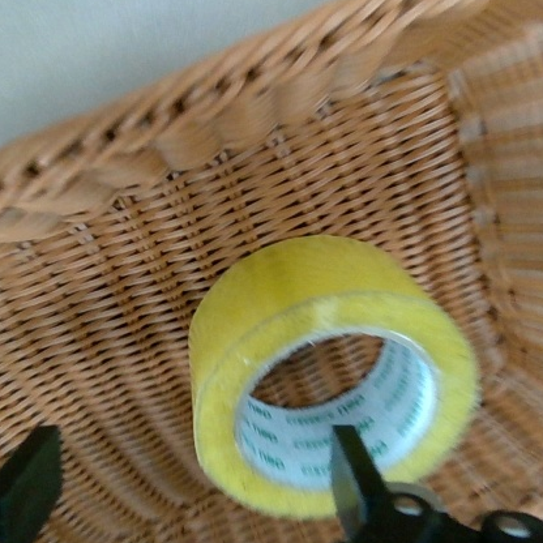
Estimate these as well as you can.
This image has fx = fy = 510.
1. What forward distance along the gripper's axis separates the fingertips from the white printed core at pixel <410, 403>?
1.9 inches
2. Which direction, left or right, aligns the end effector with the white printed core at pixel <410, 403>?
right
